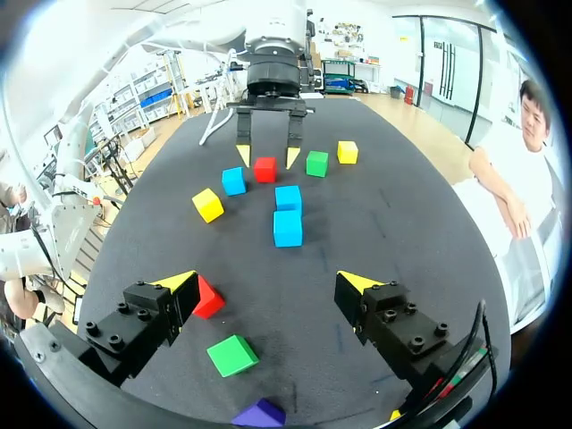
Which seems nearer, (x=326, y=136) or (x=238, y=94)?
(x=326, y=136)

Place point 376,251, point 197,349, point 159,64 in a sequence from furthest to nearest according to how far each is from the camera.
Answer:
point 159,64
point 376,251
point 197,349

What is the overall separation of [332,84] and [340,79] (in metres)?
0.22

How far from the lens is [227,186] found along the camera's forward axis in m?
0.27

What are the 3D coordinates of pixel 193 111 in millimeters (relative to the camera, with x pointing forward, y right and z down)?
(3355, -1683, -2035)

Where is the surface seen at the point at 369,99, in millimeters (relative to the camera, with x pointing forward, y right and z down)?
(3013, 1948, -2196)

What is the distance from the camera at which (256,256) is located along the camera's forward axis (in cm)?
21.1

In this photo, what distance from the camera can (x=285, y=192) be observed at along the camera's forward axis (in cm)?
23.5

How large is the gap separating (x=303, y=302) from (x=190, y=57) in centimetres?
449.6

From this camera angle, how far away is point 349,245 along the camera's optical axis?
8.09 inches

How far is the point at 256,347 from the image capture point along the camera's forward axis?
5.55 inches

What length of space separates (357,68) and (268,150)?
466.8cm

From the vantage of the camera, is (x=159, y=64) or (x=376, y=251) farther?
(x=159, y=64)

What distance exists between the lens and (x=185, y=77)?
9.933ft

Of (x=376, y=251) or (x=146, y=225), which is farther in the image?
(x=146, y=225)

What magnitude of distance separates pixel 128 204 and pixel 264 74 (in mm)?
358

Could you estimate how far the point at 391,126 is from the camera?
16.44 inches

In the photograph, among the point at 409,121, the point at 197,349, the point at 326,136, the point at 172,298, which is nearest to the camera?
the point at 172,298

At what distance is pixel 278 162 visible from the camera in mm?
336

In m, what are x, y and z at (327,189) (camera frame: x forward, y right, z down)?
(0.275, 0.081, -0.028)

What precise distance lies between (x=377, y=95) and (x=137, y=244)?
4855 millimetres

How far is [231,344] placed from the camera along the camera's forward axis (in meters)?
0.12

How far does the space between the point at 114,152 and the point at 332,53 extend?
4389 mm
